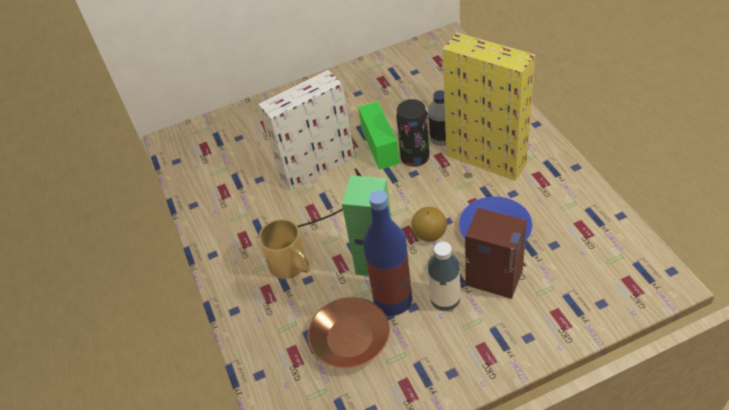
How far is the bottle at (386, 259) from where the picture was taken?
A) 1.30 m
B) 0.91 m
A)
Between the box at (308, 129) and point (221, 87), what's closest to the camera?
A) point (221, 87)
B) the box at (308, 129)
B)
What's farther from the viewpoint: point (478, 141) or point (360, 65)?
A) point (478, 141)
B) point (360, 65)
B)
